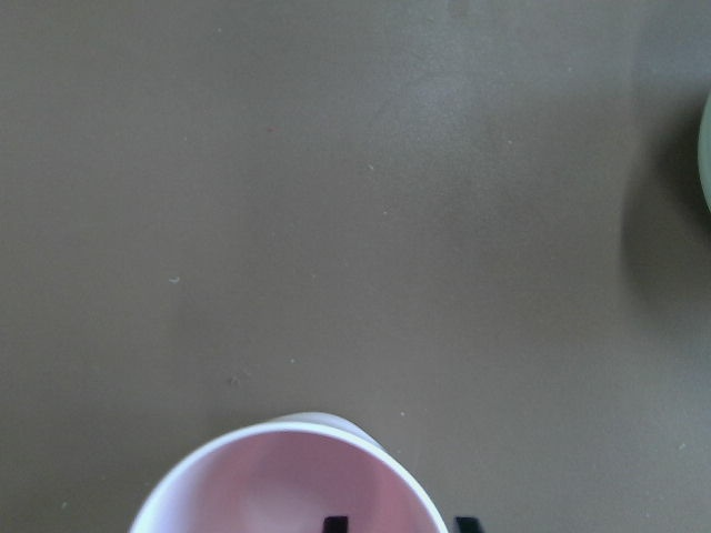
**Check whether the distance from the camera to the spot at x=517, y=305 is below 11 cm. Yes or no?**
no

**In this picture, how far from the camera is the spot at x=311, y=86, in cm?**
21.8 cm

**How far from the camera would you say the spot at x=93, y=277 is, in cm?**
20.5 cm

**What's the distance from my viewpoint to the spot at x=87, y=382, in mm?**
200 mm

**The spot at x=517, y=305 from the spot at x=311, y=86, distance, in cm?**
12.5 cm

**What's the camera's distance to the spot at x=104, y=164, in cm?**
21.1 cm

